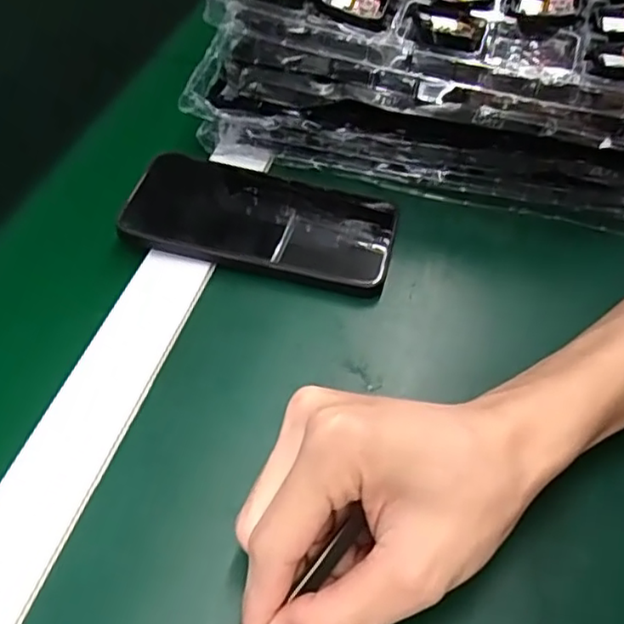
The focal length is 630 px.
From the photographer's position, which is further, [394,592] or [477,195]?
[477,195]

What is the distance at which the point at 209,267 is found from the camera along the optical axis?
37.9cm

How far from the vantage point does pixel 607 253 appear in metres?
0.408

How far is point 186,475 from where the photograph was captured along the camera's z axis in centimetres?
29.7

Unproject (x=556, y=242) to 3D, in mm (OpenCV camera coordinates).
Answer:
(160, -45, 412)

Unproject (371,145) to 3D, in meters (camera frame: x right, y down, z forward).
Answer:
(0.039, -0.106, 0.410)

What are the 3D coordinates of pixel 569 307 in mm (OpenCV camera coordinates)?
(158, -3, 385)

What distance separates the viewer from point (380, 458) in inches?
8.71

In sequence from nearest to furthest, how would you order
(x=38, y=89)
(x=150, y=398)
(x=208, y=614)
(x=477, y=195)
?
(x=208, y=614), (x=150, y=398), (x=477, y=195), (x=38, y=89)

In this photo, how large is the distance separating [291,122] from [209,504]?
247 mm

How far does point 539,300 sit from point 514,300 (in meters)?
0.017

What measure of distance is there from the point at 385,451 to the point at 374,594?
49 millimetres

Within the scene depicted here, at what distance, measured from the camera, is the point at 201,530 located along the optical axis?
0.281m

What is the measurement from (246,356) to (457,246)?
0.163 m

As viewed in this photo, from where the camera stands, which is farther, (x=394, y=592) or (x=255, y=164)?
(x=255, y=164)

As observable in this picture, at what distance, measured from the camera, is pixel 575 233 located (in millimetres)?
411

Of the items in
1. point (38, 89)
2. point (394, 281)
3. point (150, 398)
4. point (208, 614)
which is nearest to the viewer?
point (208, 614)

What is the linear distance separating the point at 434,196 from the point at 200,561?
0.889 ft

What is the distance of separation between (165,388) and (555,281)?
0.249 metres

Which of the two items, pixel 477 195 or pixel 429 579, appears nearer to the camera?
pixel 429 579

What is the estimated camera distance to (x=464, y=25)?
15.15 inches

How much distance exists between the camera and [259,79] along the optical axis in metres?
0.406

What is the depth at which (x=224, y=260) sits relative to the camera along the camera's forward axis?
0.373 meters
